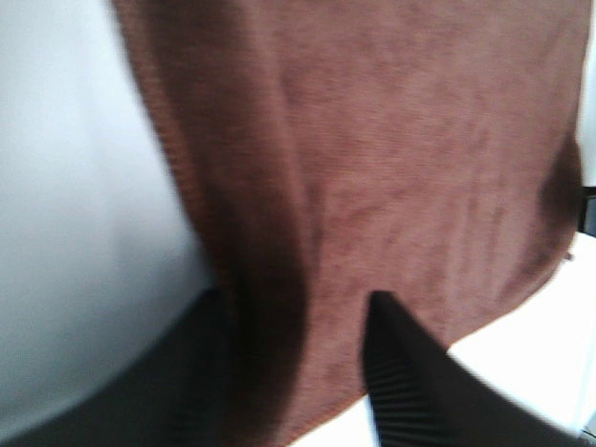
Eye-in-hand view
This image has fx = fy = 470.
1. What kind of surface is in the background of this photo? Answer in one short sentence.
It is a plain, smooth, whitish surface.
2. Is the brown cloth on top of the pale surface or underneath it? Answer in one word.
On
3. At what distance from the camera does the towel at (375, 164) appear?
about 16.7 centimetres
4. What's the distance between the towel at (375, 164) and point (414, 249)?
about 5.0 centimetres
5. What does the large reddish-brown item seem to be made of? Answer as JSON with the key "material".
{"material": "fabric"}
